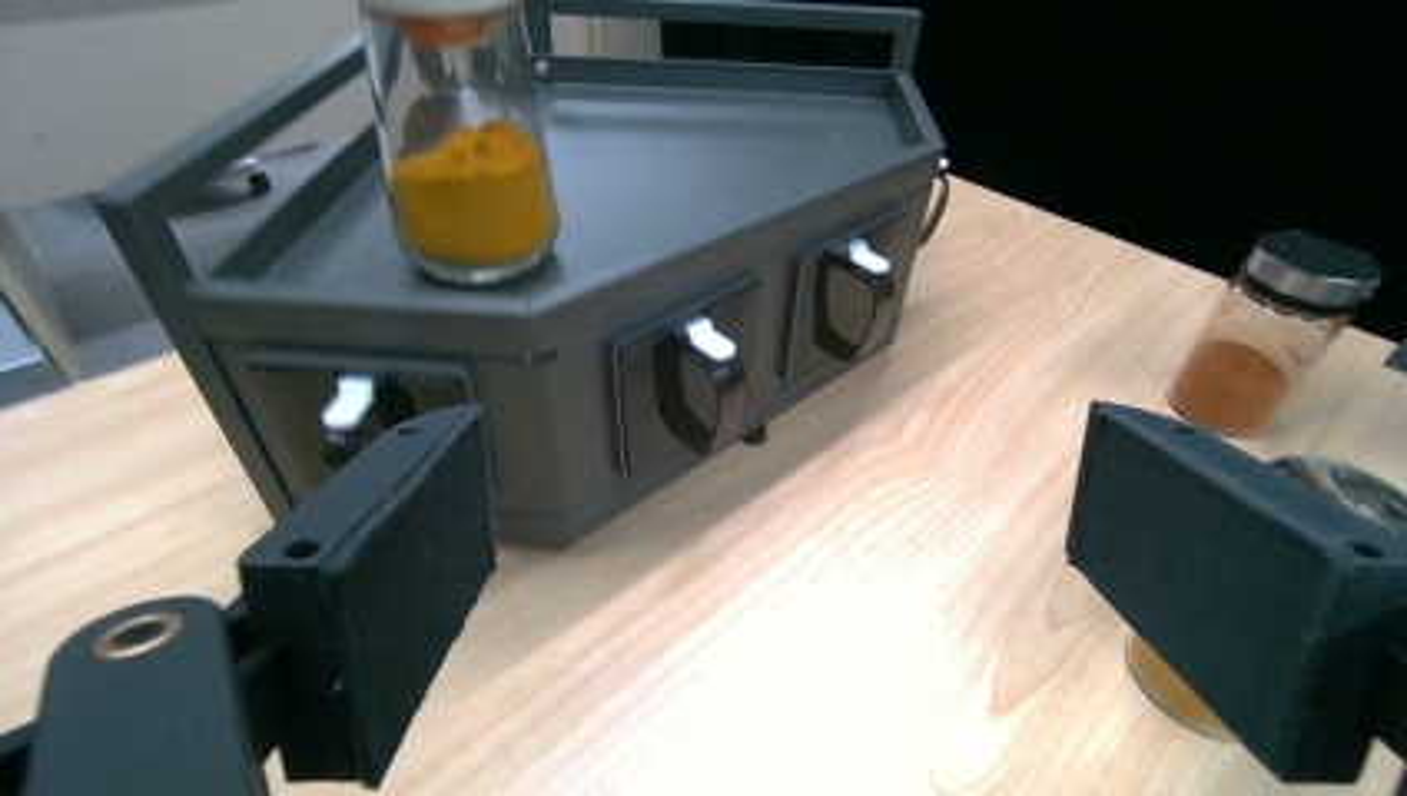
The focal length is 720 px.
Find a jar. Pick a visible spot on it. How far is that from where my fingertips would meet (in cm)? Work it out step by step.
Where the fingertips would meet: at (765, 447), depth ≈ 11.4 cm
Jar: at (446, 48), depth ≈ 24.4 cm
Ahead = object depth - fingertip depth = 24.4 - 11.4 = 13.0 cm
Right of the fingertips ≈ -9.7 cm
Down from the fingertips ≈ -12.7 cm
Straight-line distance = √(ahead² + right² + down²) = √(13.0² + (-9.7)² + (-12.7)²) = 20.6 cm
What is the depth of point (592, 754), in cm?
28.0
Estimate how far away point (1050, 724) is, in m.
0.294
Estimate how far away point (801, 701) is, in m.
0.299
